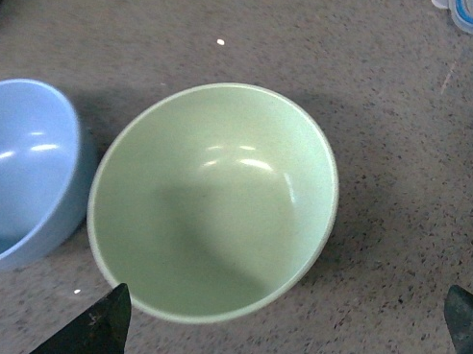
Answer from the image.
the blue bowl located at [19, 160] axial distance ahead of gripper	20 centimeters.
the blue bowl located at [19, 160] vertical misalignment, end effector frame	5 centimeters down.
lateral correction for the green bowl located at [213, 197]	Left.
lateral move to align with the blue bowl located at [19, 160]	19 centimeters left.
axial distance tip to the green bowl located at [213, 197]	15 centimeters.
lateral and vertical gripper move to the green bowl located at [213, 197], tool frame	3 centimeters left; 5 centimeters down.
